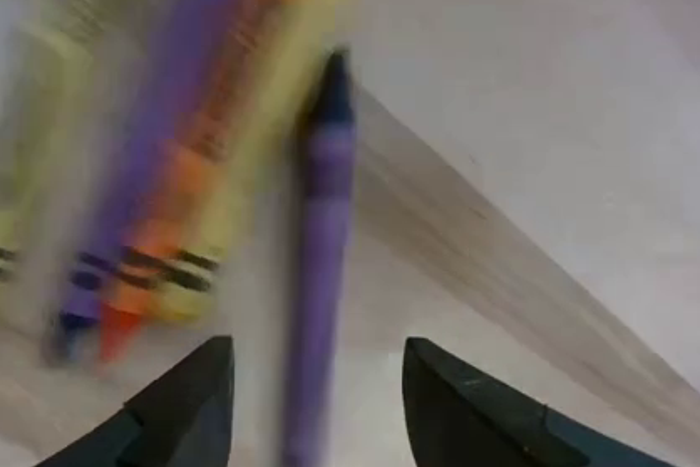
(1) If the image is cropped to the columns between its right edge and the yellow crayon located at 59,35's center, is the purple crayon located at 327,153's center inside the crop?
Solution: yes
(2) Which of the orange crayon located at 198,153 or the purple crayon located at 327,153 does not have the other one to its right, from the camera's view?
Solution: the purple crayon
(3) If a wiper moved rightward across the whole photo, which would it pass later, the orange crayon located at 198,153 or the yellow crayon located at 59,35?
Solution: the orange crayon
